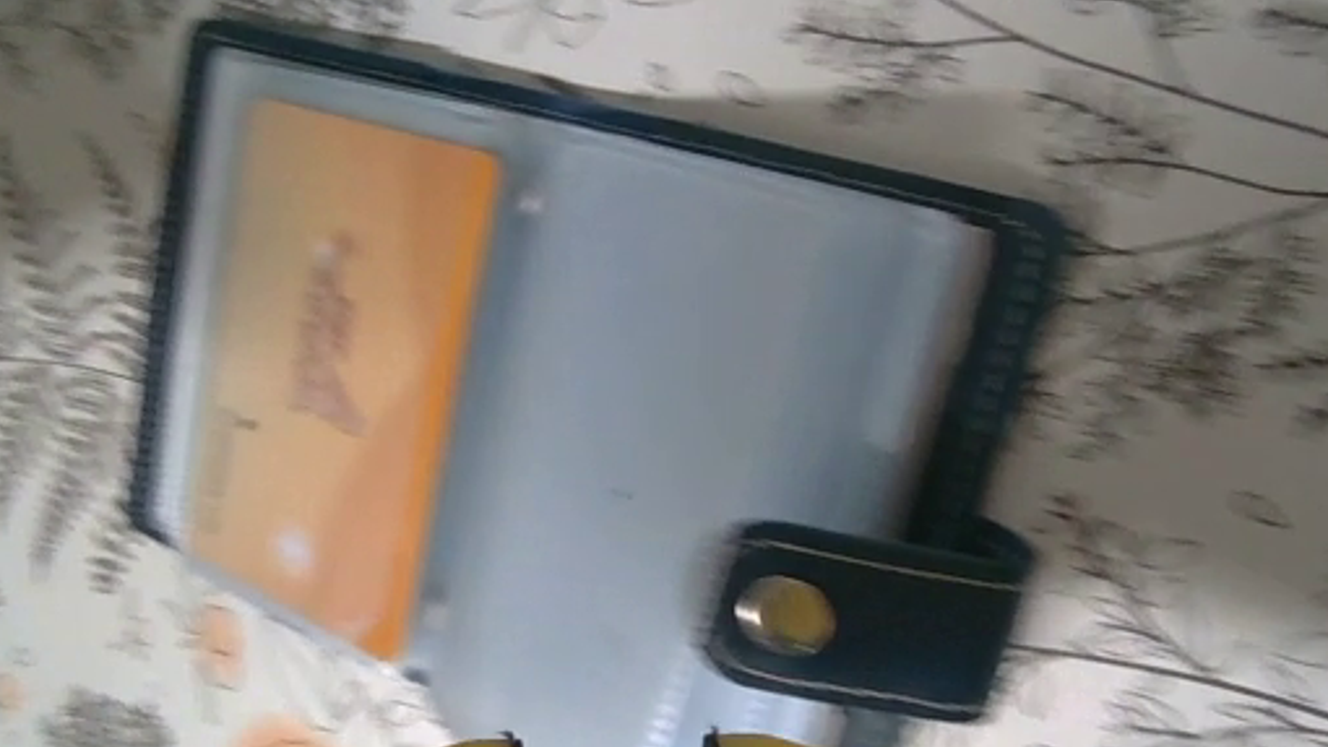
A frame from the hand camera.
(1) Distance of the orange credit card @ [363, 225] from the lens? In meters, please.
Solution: 0.169 meters
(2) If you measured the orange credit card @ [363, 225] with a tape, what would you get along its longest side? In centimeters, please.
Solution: 8.8 centimeters
